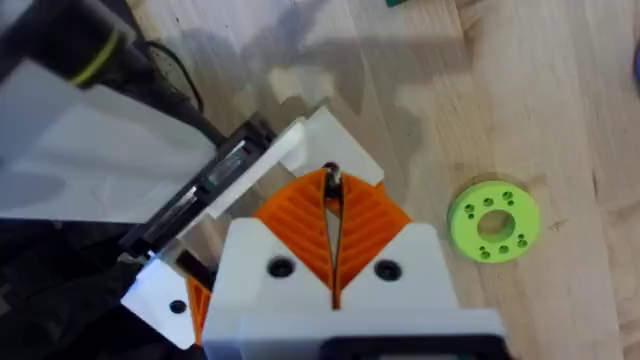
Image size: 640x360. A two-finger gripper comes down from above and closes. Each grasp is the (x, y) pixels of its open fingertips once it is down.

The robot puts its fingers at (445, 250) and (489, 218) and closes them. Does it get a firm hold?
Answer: Yes

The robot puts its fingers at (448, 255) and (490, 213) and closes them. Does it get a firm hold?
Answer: Yes

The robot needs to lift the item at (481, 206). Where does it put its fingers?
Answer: [[492, 217], [534, 186]]

